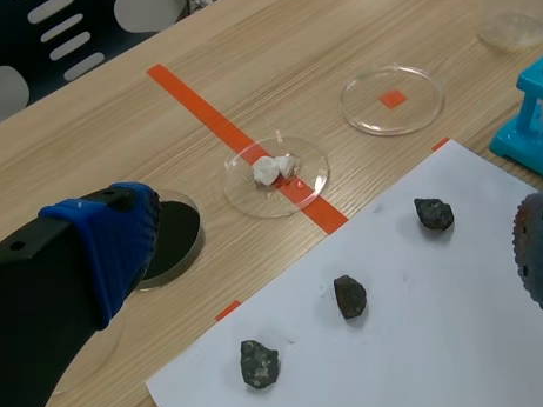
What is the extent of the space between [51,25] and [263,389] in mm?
1036

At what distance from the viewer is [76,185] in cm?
43.8

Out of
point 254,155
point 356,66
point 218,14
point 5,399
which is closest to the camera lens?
point 5,399

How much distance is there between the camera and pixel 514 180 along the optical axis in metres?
0.341

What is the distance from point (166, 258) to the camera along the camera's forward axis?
0.355 meters

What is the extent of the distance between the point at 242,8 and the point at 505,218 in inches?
16.37

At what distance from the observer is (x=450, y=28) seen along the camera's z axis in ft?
1.548

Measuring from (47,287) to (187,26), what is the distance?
556mm

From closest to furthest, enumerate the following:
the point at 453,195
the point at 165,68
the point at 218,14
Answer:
the point at 453,195 → the point at 165,68 → the point at 218,14

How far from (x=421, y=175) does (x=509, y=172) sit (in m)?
0.065

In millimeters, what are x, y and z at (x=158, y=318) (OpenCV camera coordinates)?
(-80, 82, 331)

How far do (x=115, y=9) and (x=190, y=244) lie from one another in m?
1.068

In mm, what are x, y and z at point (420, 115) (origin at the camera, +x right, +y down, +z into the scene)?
(131, -77, 403)

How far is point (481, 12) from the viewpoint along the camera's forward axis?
1.451 ft

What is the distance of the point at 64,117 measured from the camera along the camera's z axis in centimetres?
51.2

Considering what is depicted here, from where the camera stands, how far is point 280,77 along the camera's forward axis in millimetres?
479

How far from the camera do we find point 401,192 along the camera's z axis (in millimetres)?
356

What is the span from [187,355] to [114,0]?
1.051 metres

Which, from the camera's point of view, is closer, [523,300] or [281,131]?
[523,300]

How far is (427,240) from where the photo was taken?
1.066 ft

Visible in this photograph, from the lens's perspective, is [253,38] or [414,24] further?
[253,38]

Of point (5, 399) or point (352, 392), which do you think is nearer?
point (5, 399)

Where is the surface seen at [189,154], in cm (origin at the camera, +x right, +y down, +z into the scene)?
(-7.6, -4.5, 43.3)
